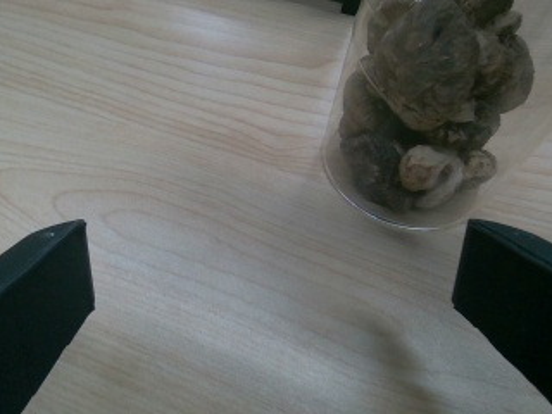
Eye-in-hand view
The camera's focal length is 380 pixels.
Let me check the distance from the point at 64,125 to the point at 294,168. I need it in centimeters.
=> 9.9 centimeters
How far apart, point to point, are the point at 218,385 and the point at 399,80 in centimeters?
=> 9.5 centimeters
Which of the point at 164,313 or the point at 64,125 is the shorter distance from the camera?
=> The point at 164,313
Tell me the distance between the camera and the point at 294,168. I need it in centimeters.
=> 15.0 centimeters
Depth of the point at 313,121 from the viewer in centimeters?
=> 16.7 centimeters
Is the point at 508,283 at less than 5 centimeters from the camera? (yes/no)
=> No
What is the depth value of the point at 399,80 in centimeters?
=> 10.2 centimeters
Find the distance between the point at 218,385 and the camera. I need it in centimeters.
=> 10.0 centimeters
